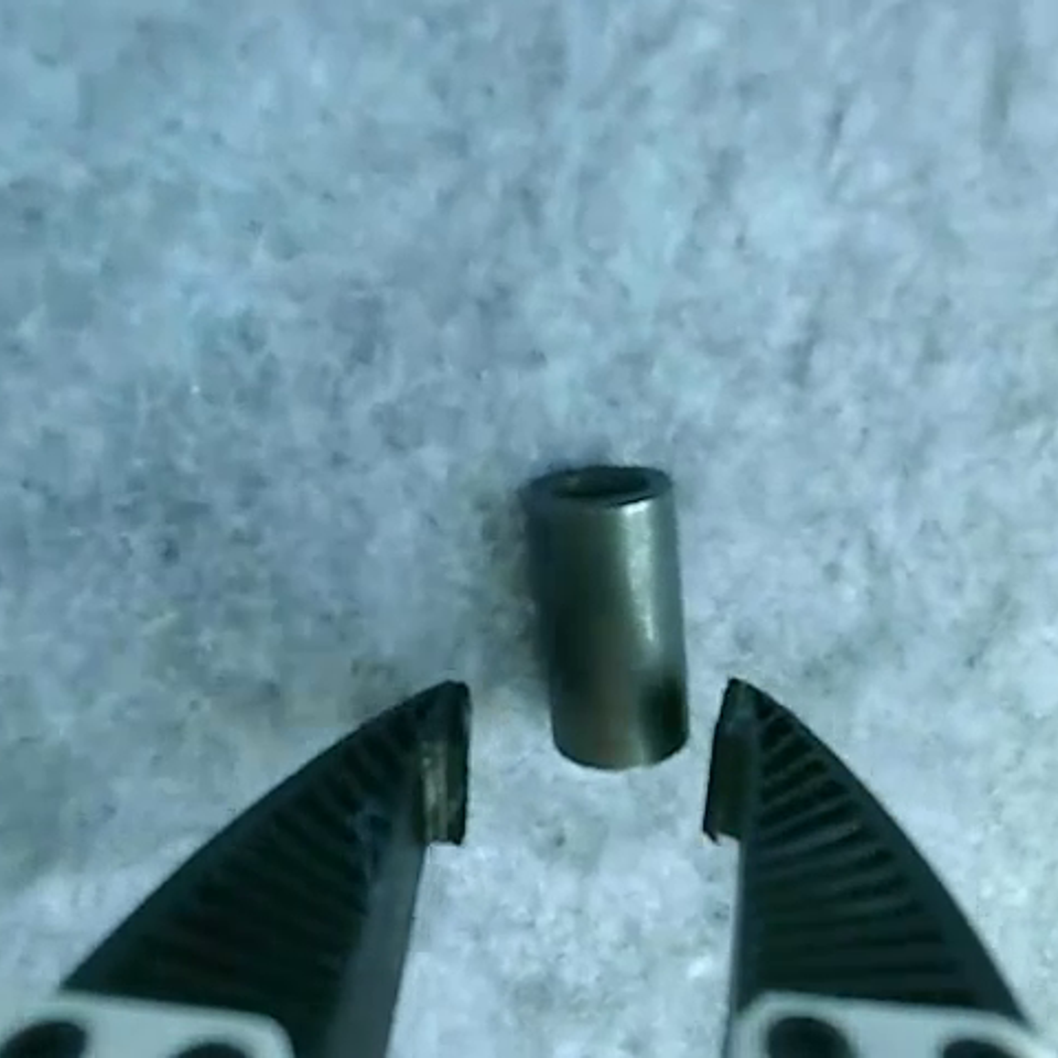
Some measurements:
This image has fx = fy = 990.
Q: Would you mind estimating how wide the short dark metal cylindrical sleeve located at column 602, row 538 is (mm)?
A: 18 mm
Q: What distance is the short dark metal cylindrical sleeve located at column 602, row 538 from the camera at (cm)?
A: 11.3 cm
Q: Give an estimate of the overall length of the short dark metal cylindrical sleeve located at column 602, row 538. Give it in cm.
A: 3.7 cm
